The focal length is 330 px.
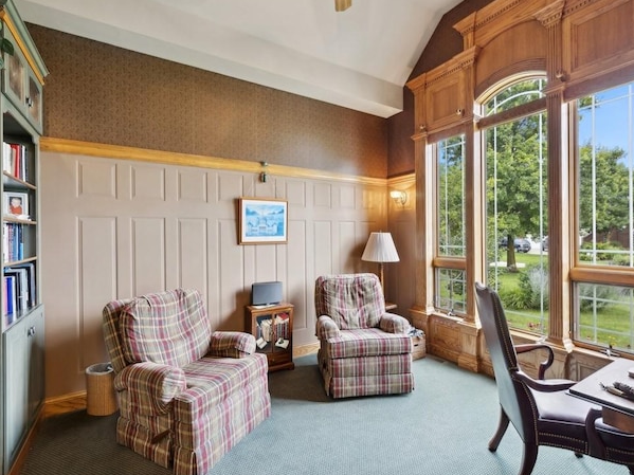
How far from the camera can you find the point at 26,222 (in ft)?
7.59

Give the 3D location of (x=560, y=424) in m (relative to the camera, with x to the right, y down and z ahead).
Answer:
(1.27, 0.98, 1.71)

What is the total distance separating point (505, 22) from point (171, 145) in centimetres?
345

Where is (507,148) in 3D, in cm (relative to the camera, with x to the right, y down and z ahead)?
(196, -92, 335)

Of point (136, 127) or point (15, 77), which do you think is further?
point (136, 127)

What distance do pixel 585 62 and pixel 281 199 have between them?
118 inches

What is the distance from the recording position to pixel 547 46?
2847 mm

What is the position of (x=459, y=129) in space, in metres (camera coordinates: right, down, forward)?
(1.61, -1.22, 3.66)

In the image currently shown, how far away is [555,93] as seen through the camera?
9.14 feet

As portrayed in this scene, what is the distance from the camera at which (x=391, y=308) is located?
401 cm

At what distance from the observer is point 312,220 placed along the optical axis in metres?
4.05

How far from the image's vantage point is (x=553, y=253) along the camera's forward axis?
2823 millimetres

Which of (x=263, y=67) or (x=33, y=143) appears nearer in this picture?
(x=33, y=143)

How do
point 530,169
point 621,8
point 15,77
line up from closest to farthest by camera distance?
point 15,77, point 621,8, point 530,169

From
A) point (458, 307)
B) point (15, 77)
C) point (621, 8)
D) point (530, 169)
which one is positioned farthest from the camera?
point (458, 307)

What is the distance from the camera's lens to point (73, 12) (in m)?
2.48

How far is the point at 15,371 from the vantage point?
1.99 metres

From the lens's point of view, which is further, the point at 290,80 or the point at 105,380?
the point at 290,80

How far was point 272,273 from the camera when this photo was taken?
3760 millimetres

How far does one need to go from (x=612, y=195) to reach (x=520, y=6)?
6.28 ft

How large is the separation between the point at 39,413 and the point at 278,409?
71.2 inches

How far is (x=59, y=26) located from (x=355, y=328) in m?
3.73

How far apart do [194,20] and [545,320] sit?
4282 mm
